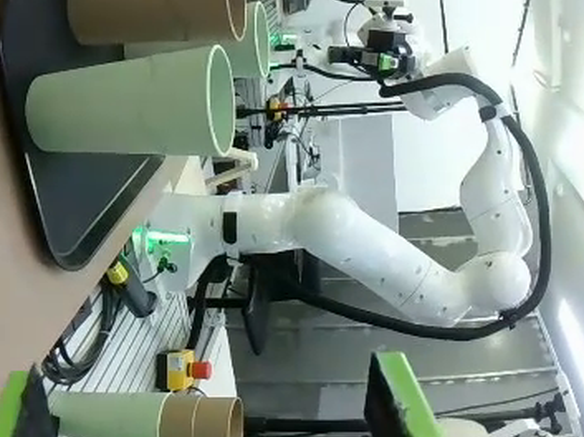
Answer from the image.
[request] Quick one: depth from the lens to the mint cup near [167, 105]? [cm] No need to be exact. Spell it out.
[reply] Forty-two centimetres
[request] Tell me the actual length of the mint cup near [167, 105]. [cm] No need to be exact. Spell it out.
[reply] Seventeen centimetres
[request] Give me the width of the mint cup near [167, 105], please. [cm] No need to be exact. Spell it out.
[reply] Seven centimetres
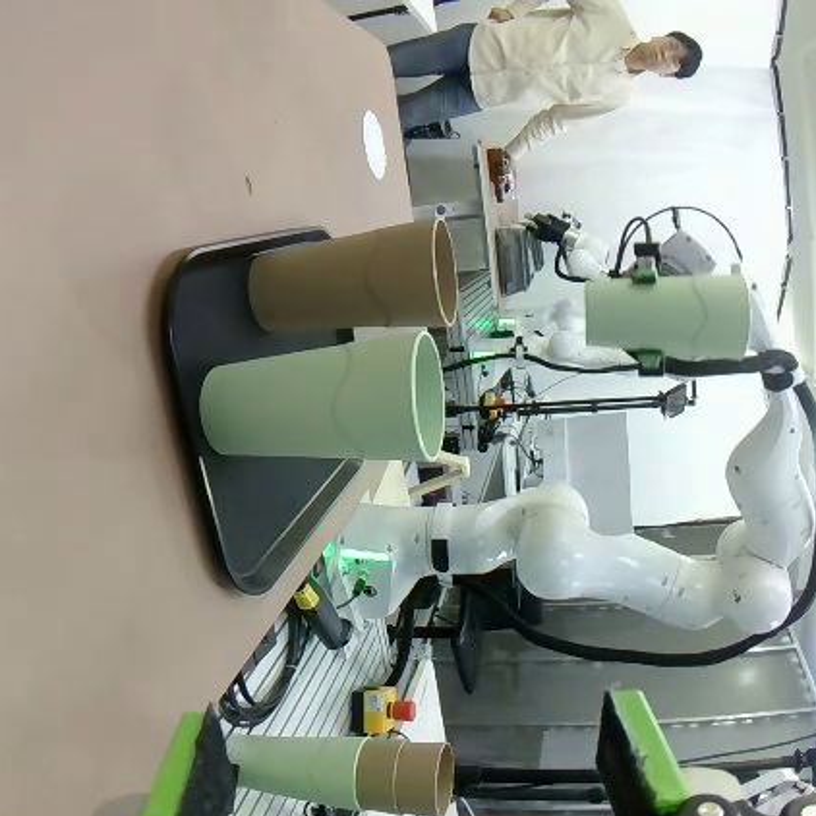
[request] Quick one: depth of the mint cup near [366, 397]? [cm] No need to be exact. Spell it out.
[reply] Forty-two centimetres
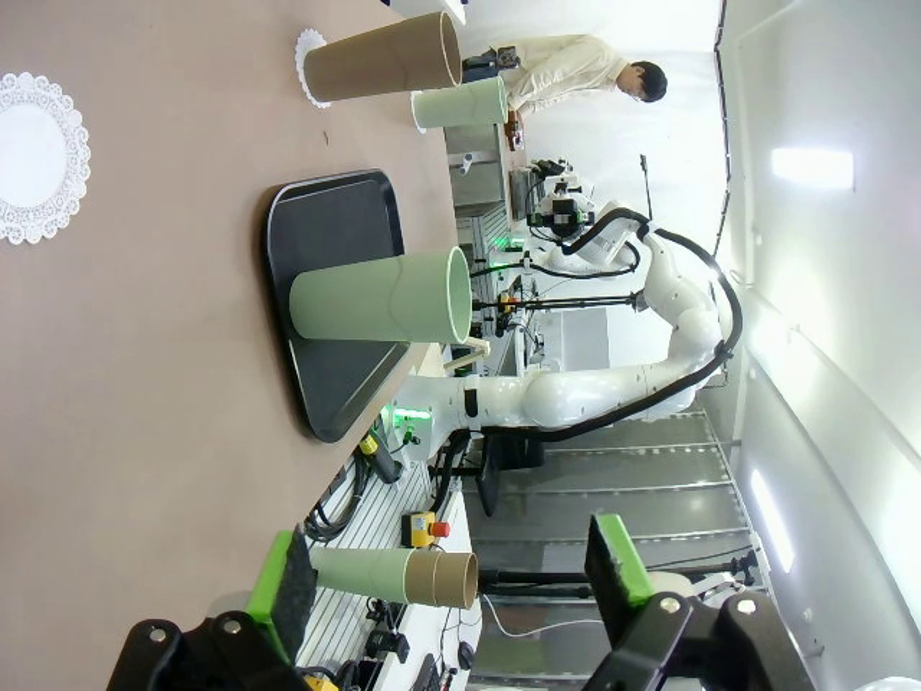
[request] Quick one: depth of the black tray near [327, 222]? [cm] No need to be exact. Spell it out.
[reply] Fifty-five centimetres
